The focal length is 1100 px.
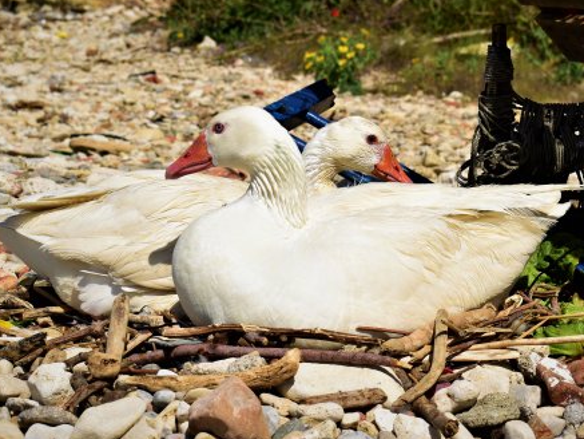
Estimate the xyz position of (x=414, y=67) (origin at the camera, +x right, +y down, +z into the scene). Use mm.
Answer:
(1319, -1628, 11792)

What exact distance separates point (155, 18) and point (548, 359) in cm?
1215

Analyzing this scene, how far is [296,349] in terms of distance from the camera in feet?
14.1

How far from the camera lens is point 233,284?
451 centimetres

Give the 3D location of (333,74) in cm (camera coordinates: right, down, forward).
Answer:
(44, -154, 1170)

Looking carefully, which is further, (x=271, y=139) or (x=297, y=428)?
(x=271, y=139)

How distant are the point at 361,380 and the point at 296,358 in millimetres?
287

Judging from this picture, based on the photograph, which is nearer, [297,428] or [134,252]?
[297,428]

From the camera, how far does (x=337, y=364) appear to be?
4.42 meters

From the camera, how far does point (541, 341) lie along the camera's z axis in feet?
15.0

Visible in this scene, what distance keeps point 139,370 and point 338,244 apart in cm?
96

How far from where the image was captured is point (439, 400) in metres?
4.22

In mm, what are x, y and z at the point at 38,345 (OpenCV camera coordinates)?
(-1053, 524, 4622)

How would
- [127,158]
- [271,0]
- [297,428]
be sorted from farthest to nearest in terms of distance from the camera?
[271,0]
[127,158]
[297,428]

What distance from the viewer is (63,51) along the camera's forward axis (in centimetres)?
1428

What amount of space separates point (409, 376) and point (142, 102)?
7.06 m

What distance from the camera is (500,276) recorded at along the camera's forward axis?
4.91 meters

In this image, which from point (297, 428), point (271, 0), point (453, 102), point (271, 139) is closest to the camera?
point (297, 428)

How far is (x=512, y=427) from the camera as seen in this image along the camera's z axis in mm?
4016

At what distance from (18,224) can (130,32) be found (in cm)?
1035

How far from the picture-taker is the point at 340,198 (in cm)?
521

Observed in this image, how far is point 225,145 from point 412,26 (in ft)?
28.0

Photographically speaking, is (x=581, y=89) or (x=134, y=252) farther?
(x=581, y=89)
